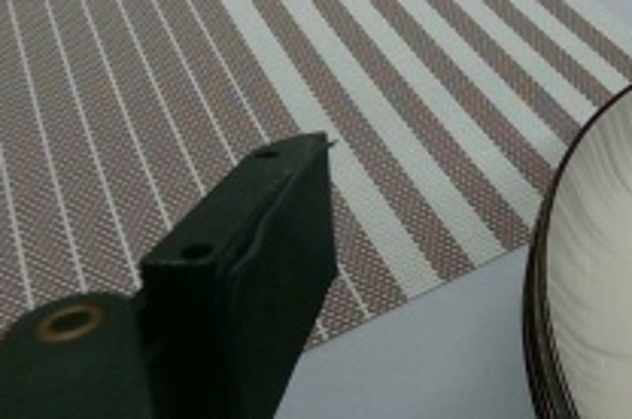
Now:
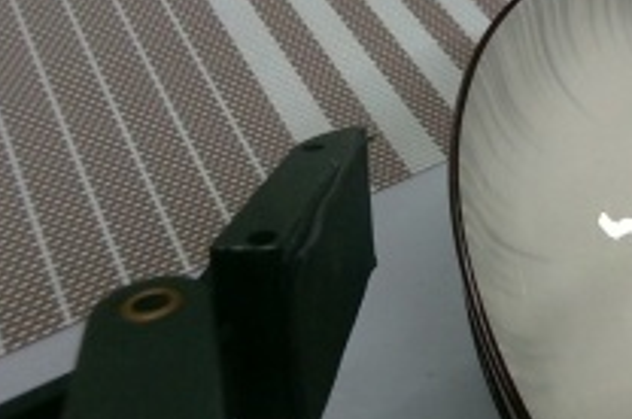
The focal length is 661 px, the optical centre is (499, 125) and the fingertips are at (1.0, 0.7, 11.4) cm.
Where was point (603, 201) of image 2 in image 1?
out of view
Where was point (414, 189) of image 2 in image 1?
[480, 281]
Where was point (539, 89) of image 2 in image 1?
[611, 202]
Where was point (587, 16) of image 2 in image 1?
out of view
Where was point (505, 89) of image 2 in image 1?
[581, 206]
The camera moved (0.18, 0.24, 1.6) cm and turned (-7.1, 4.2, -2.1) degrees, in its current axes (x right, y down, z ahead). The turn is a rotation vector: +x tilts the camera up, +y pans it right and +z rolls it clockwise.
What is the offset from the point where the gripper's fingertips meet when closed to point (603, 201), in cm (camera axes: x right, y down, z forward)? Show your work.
Match in image 1: out of view, so can't triangulate
Estimated depth ≈ 17.1 cm
Right of the camera = (x - centre x) × depth / focal length = (603 - 499) × 17.1 / 661 = 2.7 cm
Down from the camera = (y - centre y) × depth / focal length = (201 - 125) × 17.1 / 661 = 2.0 cm
Offset = (right, down, depth) - fingertips = (2.7, 2.0, 17.1) - (1.0, 0.7, 11.4) = (1.7, 1.3, 5.7) cm
Would the fingertips close on that exact spot? no
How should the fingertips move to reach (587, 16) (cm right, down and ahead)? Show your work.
Match in image 1: out of view, so can't triangulate
Estimated depth ≈ 17.5 cm
Right of the camera = (x - centre x) × depth / focal length = (587 - 499) × 17.5 / 661 = 2.3 cm
Down from the camera = (y - centre y) × depth / focal length = (16 - 125) × 17.5 / 661 = -2.9 cm
Offset = (right, down, depth) - fingertips = (2.3, -2.9, 17.5) - (1.0, 0.7, 11.4) = (1.3, -3.6, 6.1) cm
Would the fingertips close on that exact spot? no
